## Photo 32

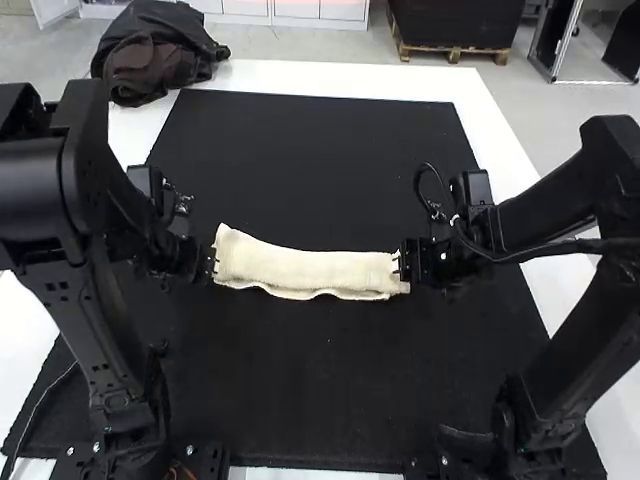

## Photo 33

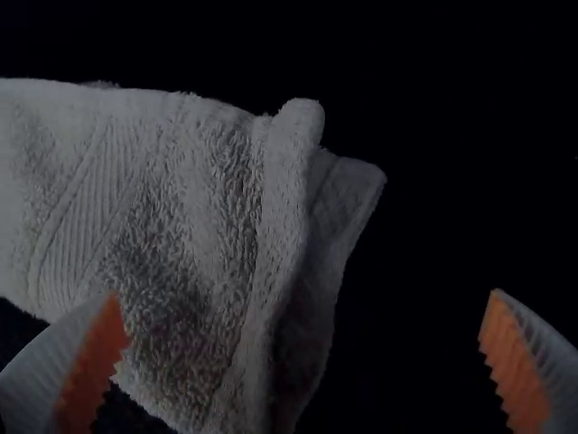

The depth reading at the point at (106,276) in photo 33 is 162mm.
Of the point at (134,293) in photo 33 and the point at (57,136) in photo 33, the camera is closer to the point at (134,293) in photo 33.
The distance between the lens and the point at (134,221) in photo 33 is 168mm.
